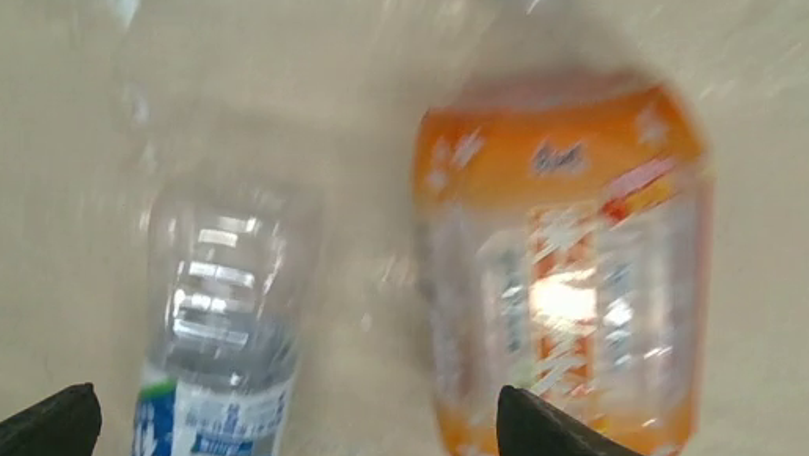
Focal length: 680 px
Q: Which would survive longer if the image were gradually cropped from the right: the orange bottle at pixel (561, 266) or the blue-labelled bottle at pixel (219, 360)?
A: The blue-labelled bottle
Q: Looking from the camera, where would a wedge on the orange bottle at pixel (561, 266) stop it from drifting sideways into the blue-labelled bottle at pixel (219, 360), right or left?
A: Left
